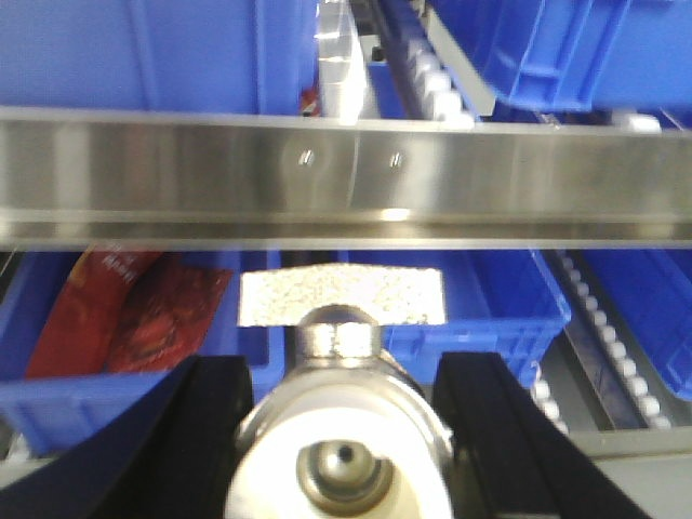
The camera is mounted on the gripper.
The camera is separated from point (211,300) by 34 inches.
As for the valve @ (342,481) and point (162,306), the farther away is point (162,306).
Measured from the camera, the closer of point (471,444) and point (150,328) is point (471,444).
The scene depth at point (211,170) is 13 inches.
